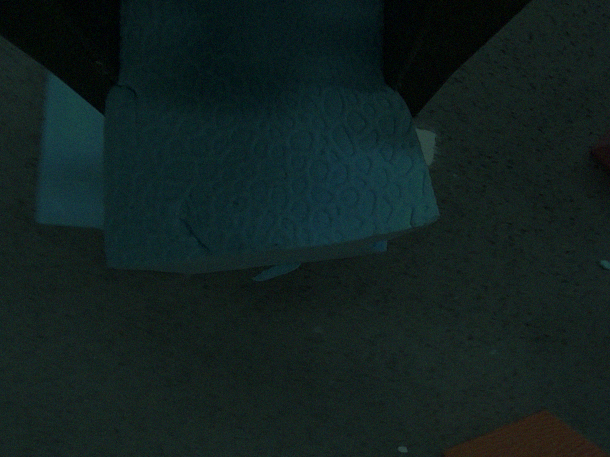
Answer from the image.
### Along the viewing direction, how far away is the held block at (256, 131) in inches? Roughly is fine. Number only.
3

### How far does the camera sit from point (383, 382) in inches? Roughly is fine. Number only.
8

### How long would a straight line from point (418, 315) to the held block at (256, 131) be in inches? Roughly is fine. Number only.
6

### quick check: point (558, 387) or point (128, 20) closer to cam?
point (128, 20)

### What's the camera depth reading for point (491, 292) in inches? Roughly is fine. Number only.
8

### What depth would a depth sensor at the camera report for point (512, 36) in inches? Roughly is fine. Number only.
8

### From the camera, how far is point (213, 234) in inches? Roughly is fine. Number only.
3

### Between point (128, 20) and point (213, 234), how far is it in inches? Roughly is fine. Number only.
2

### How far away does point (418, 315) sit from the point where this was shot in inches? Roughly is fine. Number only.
8

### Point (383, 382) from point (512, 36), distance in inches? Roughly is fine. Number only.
8

